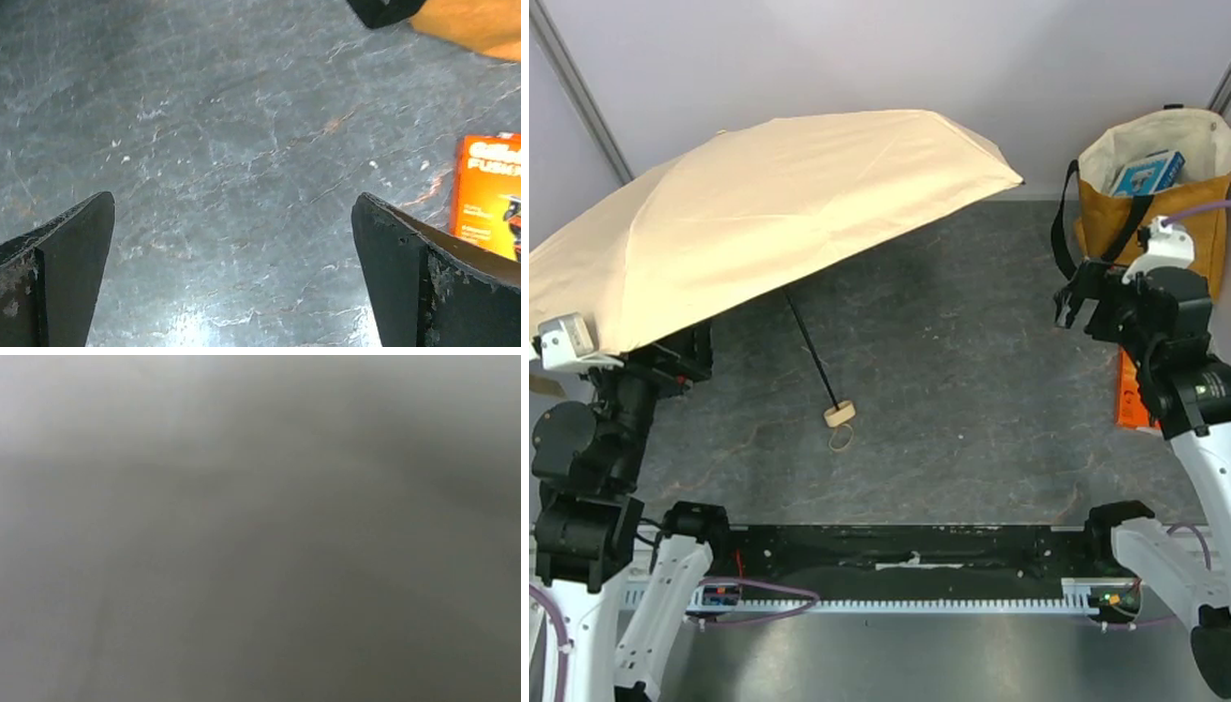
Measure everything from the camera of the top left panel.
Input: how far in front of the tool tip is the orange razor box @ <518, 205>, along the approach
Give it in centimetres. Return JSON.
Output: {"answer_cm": 10.6}
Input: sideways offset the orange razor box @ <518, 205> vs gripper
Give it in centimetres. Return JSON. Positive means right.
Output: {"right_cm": 24.3}
